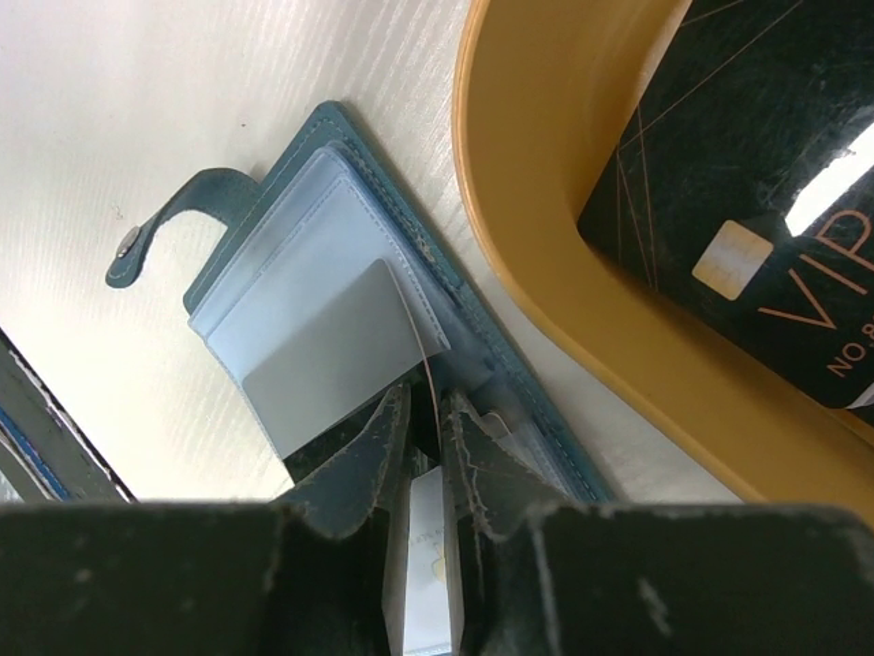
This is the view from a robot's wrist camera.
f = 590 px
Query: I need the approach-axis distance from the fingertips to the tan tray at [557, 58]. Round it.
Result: 0.01 m
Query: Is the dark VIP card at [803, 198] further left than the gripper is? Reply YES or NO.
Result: NO
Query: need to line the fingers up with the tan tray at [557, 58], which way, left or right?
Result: Right
